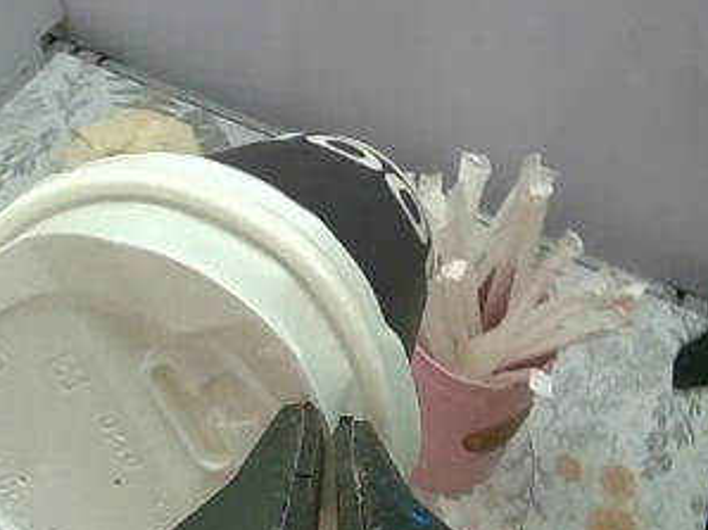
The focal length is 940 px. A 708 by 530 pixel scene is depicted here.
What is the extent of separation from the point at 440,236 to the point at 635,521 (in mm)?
285

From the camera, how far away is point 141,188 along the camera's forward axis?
5.70 inches

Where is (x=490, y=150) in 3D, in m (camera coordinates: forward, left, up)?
(0.844, -0.122, 0.101)

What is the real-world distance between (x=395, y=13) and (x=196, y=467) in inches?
26.79

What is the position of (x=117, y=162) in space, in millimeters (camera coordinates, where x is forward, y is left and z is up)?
(151, 38, 16)

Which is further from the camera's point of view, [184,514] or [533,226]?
[533,226]

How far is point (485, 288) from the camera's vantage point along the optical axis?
2.075ft

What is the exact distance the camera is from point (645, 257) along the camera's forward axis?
2.798ft

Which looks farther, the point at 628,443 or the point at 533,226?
the point at 628,443

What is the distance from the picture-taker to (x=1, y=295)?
0.15 metres

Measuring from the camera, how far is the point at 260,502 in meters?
0.10

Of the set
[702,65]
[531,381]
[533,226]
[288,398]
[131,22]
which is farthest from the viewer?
[131,22]

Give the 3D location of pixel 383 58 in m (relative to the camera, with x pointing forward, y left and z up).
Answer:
(0.823, -0.026, 0.178)

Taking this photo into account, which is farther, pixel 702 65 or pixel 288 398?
pixel 702 65

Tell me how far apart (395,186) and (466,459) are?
0.44 metres

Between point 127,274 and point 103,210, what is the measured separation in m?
0.01

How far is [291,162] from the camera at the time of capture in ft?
0.65

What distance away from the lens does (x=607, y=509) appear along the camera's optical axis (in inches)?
27.03

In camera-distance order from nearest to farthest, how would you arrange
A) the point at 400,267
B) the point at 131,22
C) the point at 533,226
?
1. the point at 400,267
2. the point at 533,226
3. the point at 131,22

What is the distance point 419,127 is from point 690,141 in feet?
0.77

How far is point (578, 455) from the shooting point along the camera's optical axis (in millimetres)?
712

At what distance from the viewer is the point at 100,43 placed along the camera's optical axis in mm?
966

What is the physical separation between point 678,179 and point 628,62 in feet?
0.38
